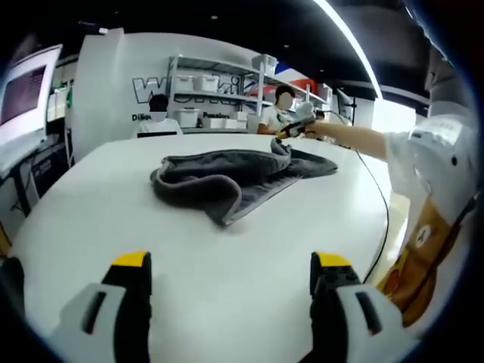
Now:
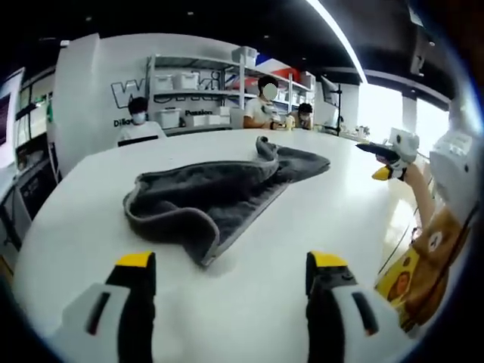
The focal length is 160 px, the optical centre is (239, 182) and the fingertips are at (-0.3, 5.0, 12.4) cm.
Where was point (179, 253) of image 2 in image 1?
[201, 216]
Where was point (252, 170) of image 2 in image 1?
[268, 160]
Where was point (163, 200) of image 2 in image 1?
[189, 175]
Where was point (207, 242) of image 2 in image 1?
[230, 203]
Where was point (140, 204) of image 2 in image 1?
[168, 177]
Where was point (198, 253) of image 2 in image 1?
[220, 212]
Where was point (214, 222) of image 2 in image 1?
[238, 186]
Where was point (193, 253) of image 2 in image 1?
[215, 213]
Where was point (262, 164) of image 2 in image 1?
[276, 157]
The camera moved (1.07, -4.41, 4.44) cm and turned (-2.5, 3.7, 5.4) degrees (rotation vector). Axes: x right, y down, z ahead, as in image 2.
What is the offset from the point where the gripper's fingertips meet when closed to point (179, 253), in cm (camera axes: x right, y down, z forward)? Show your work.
Same point in image 1: (201, 216)
Lens distortion: too large to triangulate
Depth by eye ≈ 17.6 cm
Right of the camera ≈ -7.5 cm
Down from the camera ≈ 8.8 cm
From the fingertips = (right, down, depth) − fingertips = (-7.5, 8.8, 17.6) − (-0.3, 5.0, 12.4) = (-7.2, 3.8, 5.2) cm
Would closing now pinch that exact spot? no
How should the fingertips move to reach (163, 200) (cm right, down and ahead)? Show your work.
Same point in image 1: (189, 175)
Lens distortion: small
Without the rotation = (189, 175) rotated by (2.5, -3.7, -5.4) degrees = (177, 173)
Shift in y = 173 − 200 = -27 px
Pixels from centre = 173 − 182 = -9 px
Depth = (focal length × move down − pixels from centre × move ahead) ÷ shift = (160 × (-4.41) − (-9) × 4.44) ÷ (-27) = (-705.6 − (-39.96)) ÷ (-27) = -665.64 ÷ (-27) = 24.7 cm
Right of the camera ≈ -12.7 cm
Down from the camera ≈ 2.9 cm
From the fingertips = (right, down, depth) − fingertips = (-12.7, 2.9, 24.7) − (-0.3, 5.0, 12.4) = (-12.4, -2.1, 12.3) cm
Would closing now pinch that exact spot? no
